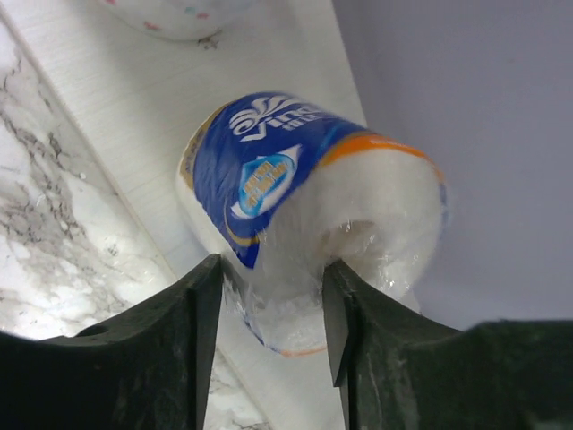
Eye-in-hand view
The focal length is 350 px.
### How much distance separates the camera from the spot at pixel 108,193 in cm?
approximately 25.0 cm

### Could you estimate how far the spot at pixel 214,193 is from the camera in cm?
approximately 14.4 cm

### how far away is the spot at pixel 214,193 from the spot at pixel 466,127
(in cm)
approximately 22.6 cm

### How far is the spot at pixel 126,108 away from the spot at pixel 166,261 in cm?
approximately 9.0 cm

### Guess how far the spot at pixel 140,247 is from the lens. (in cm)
approximately 26.9 cm

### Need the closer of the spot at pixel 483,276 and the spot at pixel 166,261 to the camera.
the spot at pixel 166,261

